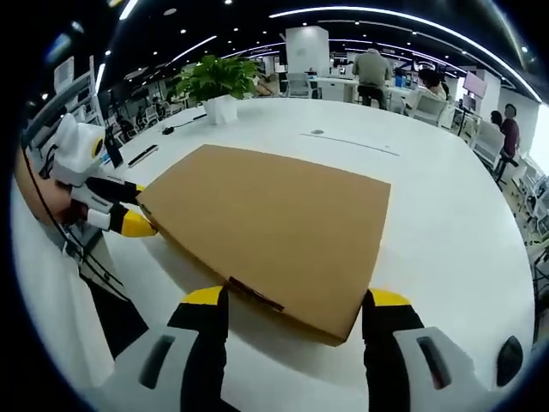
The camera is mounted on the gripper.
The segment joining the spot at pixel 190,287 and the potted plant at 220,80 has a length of 701 mm.
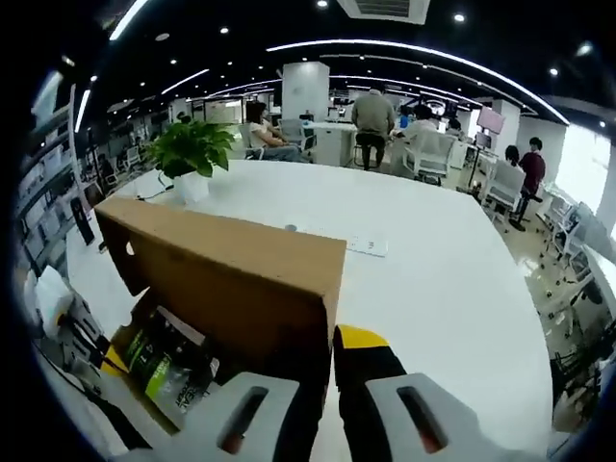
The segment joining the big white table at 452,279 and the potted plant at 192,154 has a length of 822 mm.
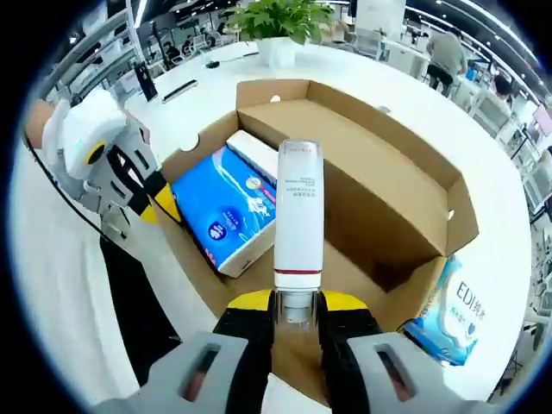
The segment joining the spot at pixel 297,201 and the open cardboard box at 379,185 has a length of 90 mm.
